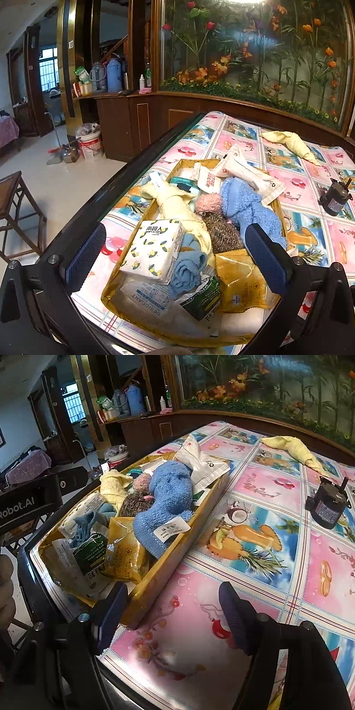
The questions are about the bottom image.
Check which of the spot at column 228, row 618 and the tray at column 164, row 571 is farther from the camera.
The tray at column 164, row 571.
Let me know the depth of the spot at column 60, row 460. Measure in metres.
2.953 metres.
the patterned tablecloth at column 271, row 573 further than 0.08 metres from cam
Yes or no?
Yes.
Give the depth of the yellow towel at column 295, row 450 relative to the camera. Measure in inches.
13.6 inches.
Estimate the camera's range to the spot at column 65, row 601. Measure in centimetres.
16.6 centimetres.
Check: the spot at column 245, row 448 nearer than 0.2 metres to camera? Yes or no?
No.
